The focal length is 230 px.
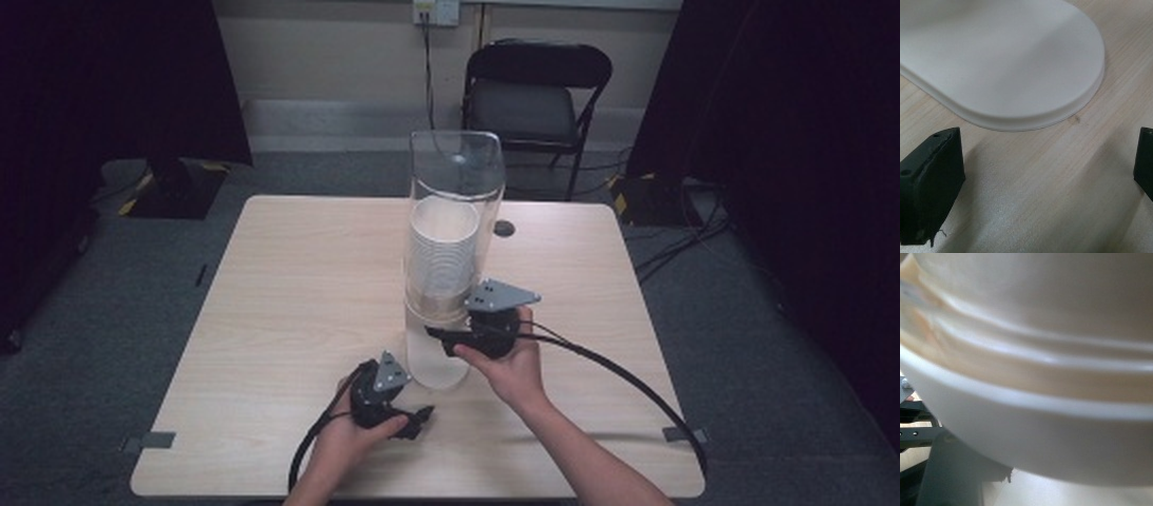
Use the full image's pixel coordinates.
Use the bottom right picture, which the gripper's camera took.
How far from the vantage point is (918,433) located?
18.6 cm

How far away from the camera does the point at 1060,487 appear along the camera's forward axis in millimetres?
190

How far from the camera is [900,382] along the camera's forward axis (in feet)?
0.388

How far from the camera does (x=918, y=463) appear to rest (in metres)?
0.232

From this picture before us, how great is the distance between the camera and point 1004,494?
0.627 feet
